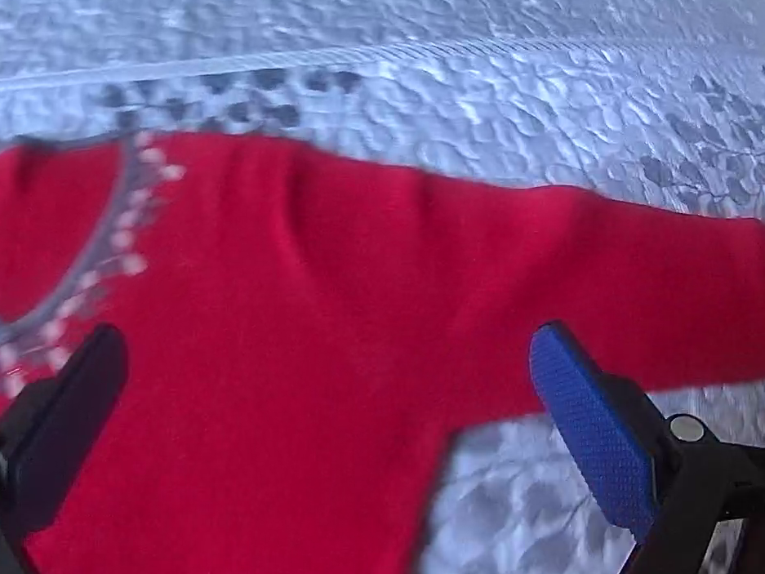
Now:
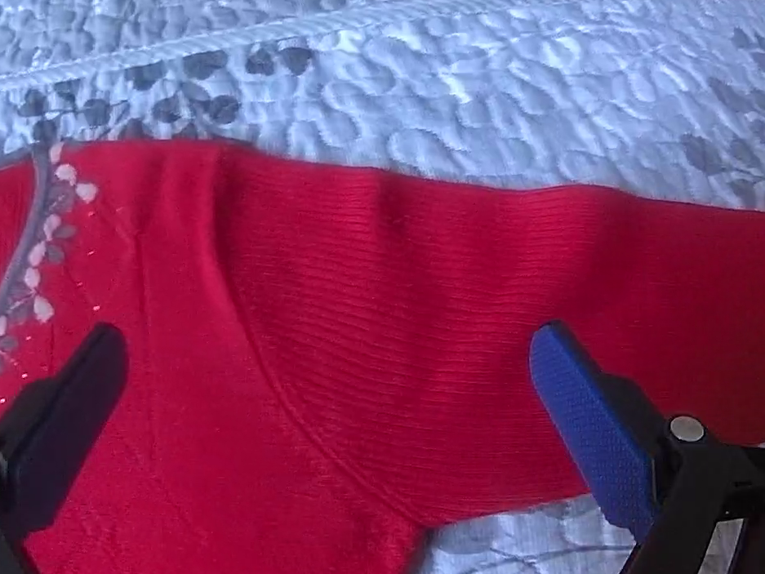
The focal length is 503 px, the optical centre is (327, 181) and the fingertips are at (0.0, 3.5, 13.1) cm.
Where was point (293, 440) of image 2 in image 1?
[351, 362]
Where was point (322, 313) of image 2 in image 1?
[373, 269]
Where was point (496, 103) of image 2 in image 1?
[500, 125]
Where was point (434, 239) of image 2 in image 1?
[454, 219]
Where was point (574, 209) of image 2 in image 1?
[556, 204]
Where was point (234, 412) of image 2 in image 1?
[305, 341]
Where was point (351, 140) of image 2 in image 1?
[390, 145]
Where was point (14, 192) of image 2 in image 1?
[100, 168]
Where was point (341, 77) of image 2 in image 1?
[381, 97]
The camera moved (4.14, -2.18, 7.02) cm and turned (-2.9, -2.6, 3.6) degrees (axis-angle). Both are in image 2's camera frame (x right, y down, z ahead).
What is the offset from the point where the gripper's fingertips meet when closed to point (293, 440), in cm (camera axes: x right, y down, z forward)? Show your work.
In image 1: (351, 362)
Lens distortion: too large to triangulate
Estimated depth ≈ 17.4 cm
Right of the camera ≈ -1.3 cm
Down from the camera ≈ 9.9 cm
Offset = (right, down, depth) - fingertips = (-1.3, 9.9, 17.4) - (0.0, 3.5, 13.1) = (-1.3, 6.4, 4.3) cm
Is that point where the fingertips would close? no
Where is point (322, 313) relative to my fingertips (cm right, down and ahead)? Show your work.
In image 1: (373, 269)
Lens distortion: small
With the camera's turn undone = (373, 269) rotated by (2.9, 2.6, -3.6) degrees = (400, 240)
Shift in x = 400 - 322 = 78 px
Pixels from centre = 400 - 327 = 73 px
Depth = (focal length · move right - pixels from centre · move ahead) / shift = (503 · 4.14 - 73 · 7.02) / 78 = (2082.42 - 512.46) / 78 = 1569.96 / 78 = 20.1 cm
Right of the camera = (x - centre x) · depth / focal length = (322 - 327) · 20.1 / 503 = -0.2 cm
Down from the camera = (y - centre y) · depth / focal length = (313 - 181) · 20.1 / 503 = 5.3 cm
Offset = (right, down, depth) - fingertips = (-0.2, 5.3, 20.1) - (0.0, 3.5, 13.1) = (-0.2, 1.8, 7.0) cm
Is that point where the fingertips would close? no
